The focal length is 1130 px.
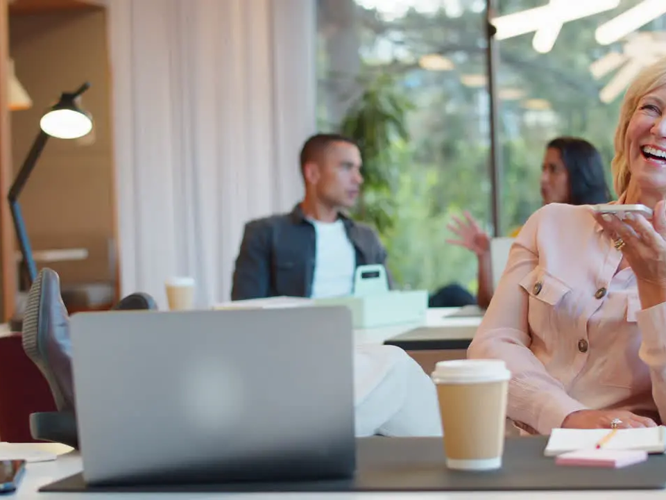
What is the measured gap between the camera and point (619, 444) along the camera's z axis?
1.32m

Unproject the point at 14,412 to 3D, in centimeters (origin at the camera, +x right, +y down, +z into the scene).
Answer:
(-73, 37, 260)

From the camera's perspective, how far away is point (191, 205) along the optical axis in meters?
7.07

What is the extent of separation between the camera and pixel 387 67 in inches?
281

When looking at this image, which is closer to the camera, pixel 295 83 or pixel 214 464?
pixel 214 464

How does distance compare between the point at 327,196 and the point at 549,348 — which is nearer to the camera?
the point at 549,348

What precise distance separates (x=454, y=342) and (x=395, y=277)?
427 cm

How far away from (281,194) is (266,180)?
4.9 inches

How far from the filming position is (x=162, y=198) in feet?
22.9

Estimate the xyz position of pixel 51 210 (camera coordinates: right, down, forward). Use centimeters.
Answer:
(-167, -23, 676)

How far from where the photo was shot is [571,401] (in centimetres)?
189

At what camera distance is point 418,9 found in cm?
706

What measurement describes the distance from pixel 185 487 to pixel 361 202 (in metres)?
5.93

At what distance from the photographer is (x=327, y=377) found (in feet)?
3.83

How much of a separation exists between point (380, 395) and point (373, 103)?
5657 mm

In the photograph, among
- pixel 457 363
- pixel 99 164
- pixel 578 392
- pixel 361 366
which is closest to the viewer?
pixel 457 363

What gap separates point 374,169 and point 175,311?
234 inches

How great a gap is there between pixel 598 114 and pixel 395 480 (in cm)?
591

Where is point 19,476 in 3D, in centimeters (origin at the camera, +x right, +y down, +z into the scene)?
(-36, 26, 130)

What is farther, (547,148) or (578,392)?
(547,148)

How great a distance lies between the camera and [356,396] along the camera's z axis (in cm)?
148

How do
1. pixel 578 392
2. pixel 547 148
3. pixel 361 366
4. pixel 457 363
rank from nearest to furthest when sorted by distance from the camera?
pixel 457 363
pixel 361 366
pixel 578 392
pixel 547 148

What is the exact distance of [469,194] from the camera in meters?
7.12
